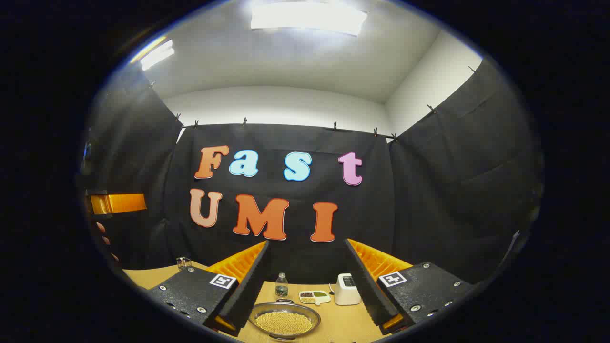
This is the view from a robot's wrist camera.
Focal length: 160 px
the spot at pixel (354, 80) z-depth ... 1.659 m
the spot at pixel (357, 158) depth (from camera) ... 0.951 m
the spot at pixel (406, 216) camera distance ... 0.782 m
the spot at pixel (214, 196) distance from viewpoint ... 0.848 m
